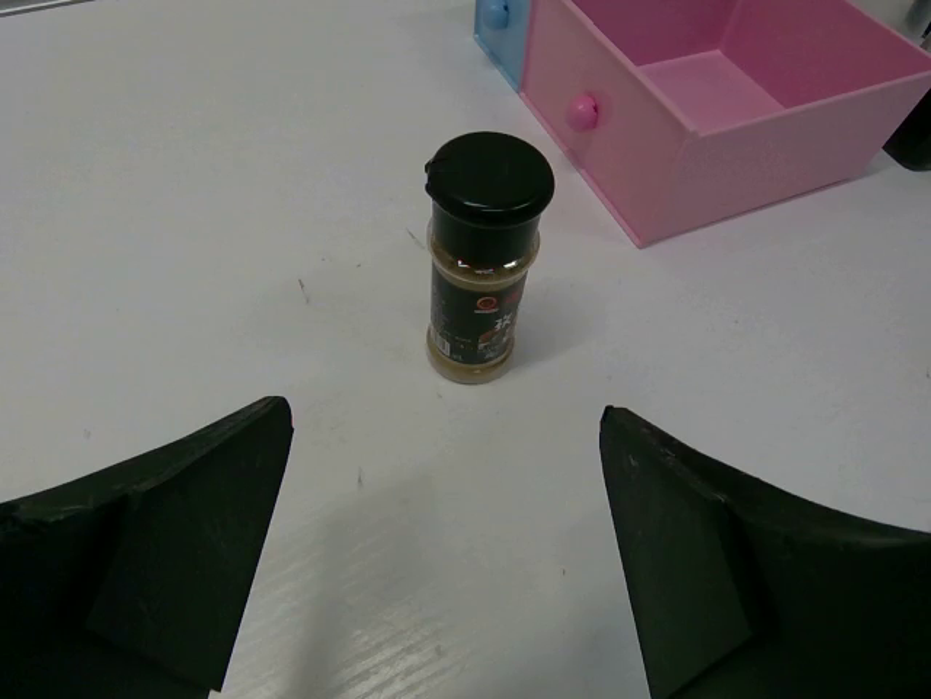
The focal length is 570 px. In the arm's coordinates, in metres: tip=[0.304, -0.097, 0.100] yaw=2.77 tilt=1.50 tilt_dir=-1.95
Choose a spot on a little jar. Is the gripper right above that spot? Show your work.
Little jar: at (486, 270)
Going straight down, the gripper lands at: (437, 528)
Offset right in the image ≈ 0.013 m
Offset up in the image ≈ 0.062 m
Image right, in the arm's axes = (cos(yaw), sin(yaw)) = (cos(2.77), sin(2.77)) = (-0.932, 0.363)
Image up, in the arm's axes = (-sin(yaw), cos(yaw)) = (-0.363, -0.932)
Move = offset right × image right + offset up × image up = 0.013 × (-0.932, 0.363) + 0.062 × (-0.363, -0.932) = (-0.035, -0.053) m
New position = tip + move = (0.304, -0.097) + (-0.035, -0.053) = (0.269, -0.150) m
Length of the move = √((-0.035)² + (-0.053)²) = 0.064 m
Lined up (within 0.02 m)? 0.064 ≥ 0.02, so no
